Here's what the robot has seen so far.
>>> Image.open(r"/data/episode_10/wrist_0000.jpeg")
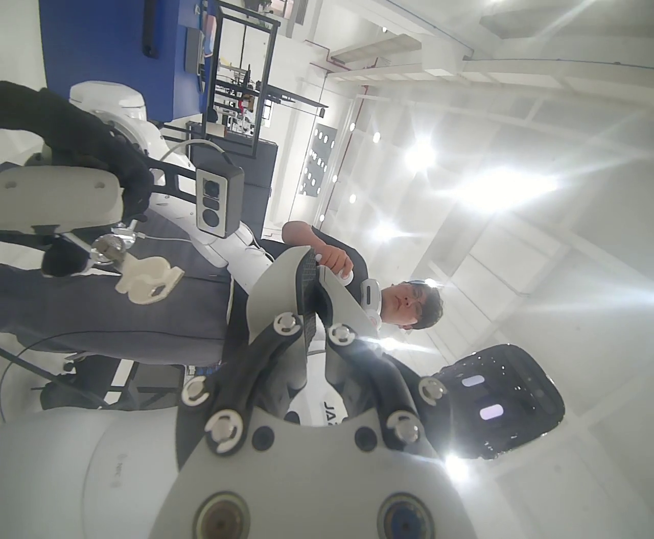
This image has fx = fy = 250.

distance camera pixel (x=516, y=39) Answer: Close to 3.761 m.
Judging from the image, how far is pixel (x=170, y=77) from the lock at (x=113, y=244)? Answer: Somewhere around 0.655 m.
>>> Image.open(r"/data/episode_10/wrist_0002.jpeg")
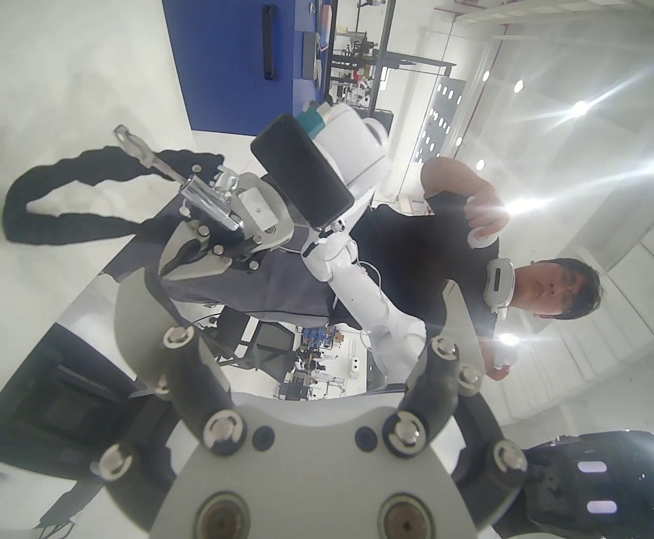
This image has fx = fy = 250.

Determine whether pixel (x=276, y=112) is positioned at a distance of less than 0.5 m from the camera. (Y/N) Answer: N
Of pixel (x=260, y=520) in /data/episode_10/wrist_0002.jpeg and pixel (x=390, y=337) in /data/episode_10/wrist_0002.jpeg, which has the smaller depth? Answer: Pixel (x=260, y=520) in /data/episode_10/wrist_0002.jpeg, I think.
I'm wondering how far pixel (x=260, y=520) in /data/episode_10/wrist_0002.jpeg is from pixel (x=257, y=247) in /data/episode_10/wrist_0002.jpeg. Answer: Roughly 0.197 m.
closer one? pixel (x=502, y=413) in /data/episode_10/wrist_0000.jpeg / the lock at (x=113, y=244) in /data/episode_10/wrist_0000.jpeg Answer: The lock at (x=113, y=244) in /data/episode_10/wrist_0000.jpeg is nearer.
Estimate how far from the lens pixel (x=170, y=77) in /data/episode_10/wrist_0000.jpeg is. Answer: The camera is 0.547 m from pixel (x=170, y=77) in /data/episode_10/wrist_0000.jpeg.
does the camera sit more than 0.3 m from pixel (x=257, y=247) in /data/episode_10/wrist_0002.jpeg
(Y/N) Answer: N
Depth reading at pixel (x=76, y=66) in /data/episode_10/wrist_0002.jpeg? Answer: The camera is 0.256 m from pixel (x=76, y=66) in /data/episode_10/wrist_0002.jpeg.
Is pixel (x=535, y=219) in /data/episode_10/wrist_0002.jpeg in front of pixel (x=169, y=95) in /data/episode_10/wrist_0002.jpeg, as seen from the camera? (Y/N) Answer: N
